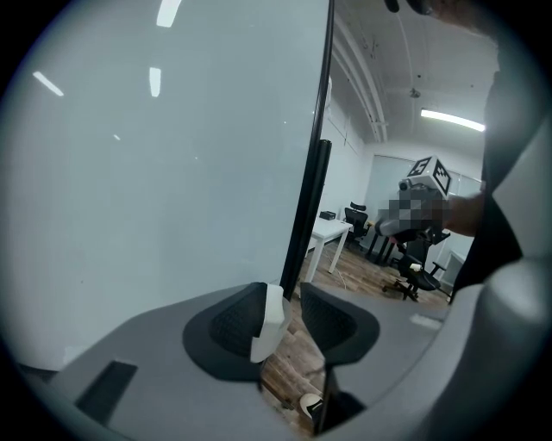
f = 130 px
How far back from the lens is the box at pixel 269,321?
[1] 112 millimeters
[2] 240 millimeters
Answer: [1]
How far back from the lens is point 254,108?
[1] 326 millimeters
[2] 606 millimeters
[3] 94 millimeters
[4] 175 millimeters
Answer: [3]
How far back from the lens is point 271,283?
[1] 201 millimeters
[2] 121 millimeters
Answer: [1]
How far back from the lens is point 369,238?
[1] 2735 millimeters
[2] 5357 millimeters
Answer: [1]
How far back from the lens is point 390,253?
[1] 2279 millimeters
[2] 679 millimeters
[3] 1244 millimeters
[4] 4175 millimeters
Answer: [1]
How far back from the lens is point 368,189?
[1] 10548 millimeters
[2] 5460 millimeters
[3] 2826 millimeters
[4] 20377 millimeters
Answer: [3]
